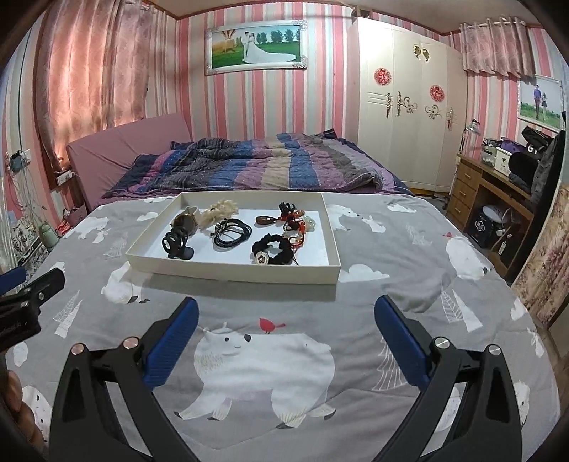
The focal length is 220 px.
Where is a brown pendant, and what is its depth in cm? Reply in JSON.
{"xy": [261, 220], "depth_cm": 41.4}
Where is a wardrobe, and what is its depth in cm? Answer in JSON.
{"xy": [405, 109], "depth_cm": 196.0}
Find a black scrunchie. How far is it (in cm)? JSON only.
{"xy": [285, 257], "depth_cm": 32.1}
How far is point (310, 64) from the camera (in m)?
2.21
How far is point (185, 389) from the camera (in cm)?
16.1
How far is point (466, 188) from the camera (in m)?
1.67
